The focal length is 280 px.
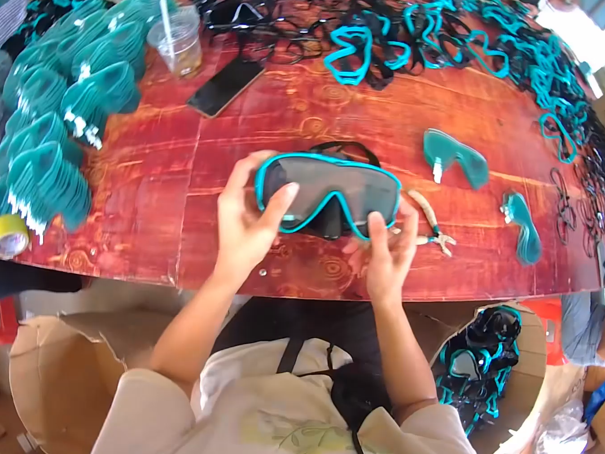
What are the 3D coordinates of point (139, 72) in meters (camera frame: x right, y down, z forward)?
(-0.319, -0.320, 0.421)

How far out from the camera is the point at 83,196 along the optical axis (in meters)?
0.36

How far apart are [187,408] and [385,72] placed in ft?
2.19

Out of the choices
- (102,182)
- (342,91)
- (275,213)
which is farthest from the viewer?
(342,91)

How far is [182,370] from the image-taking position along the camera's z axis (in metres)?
0.30

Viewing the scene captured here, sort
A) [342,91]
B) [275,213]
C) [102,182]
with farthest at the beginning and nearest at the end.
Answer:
[342,91], [102,182], [275,213]

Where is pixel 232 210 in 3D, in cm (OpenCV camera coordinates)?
(-7.0, -1.7, 26.9)

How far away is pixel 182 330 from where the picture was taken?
0.29 metres

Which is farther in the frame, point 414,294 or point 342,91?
point 342,91

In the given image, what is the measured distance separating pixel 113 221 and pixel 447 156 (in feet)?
2.00

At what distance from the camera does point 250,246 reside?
268 mm

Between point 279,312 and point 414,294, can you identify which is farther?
point 279,312

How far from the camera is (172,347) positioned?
288 mm

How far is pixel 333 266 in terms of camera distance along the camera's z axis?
16.32 inches

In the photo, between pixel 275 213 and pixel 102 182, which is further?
pixel 102 182

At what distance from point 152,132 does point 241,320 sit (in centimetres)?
40.2

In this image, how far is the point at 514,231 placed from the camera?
46.2 centimetres

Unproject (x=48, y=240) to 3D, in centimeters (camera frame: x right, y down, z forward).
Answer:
(-49.0, 1.6, 36.5)

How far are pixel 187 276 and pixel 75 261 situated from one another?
231 millimetres

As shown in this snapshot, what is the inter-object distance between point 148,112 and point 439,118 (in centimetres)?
58.7

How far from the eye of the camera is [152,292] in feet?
3.22

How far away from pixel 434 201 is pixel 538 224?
12.42 inches

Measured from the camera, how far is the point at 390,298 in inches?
12.39
